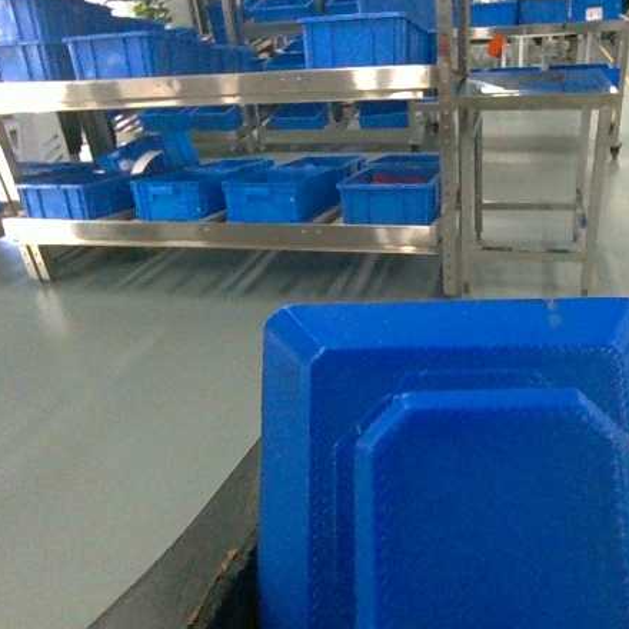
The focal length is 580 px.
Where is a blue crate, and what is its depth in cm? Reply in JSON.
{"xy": [386, 39], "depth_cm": 180.6}
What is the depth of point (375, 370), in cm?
6.3
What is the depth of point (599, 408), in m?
0.06
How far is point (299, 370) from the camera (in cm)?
6.3
